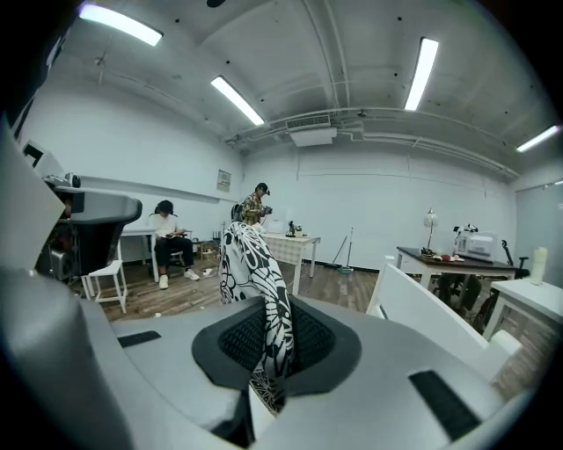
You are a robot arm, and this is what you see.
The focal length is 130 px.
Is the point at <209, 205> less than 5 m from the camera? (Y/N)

Y.

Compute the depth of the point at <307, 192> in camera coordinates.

Approx. 3.13 m.

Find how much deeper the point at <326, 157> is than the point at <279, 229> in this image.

Approx. 0.76 m.

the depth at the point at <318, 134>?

Approx. 2.40 m.

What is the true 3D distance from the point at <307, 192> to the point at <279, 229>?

Approx. 1.50 m.

